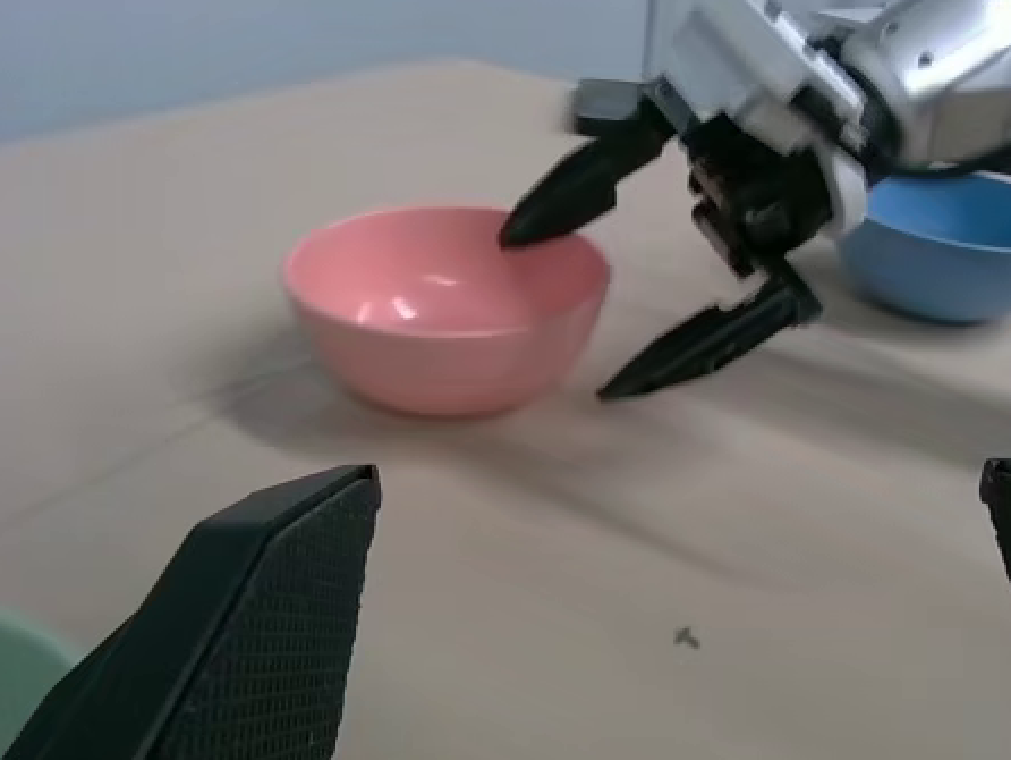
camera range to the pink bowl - 40 cm
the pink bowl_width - 11 cm
